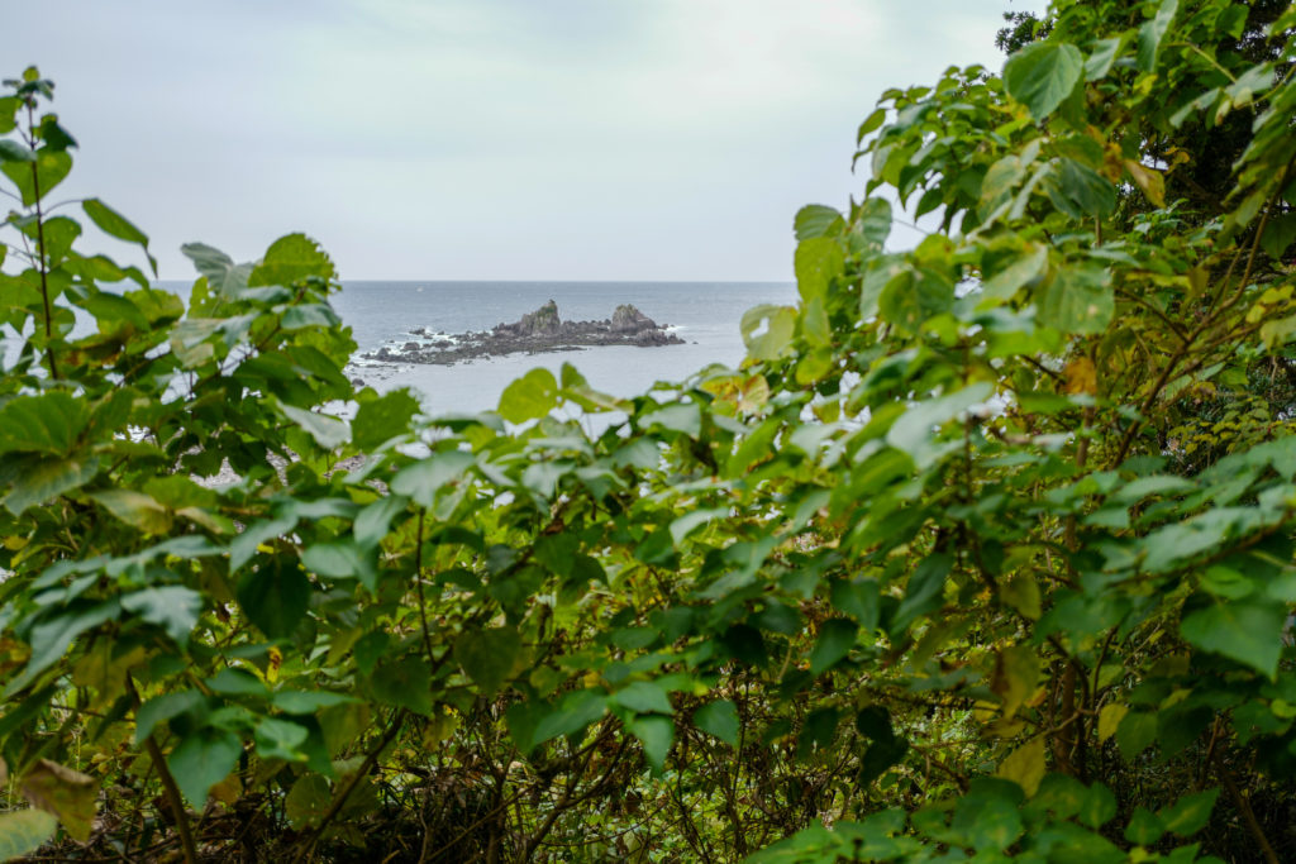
**Distance of the yellow leaf located at (62, 796) from the lens, in cm?**
Roughly 105.5 centimeters

**Distance of the large broad leaf located at (1239, 633) from the lens, in cm?**
Roughly 84.9 centimeters

**Distance of the green leaf located at (60, 636) from the lens, in cm?**
Roughly 86.1 centimeters

**Distance of the surface at (862, 685) from the lens, in cm?**
Roughly 138.6 centimeters

**Distance of the surface at (17, 94) from the lens, in cm?**
Roughly 118.9 centimeters

**Distance of the surface at (37, 435) from the lens, in cm?**
Roughly 100.3 centimeters

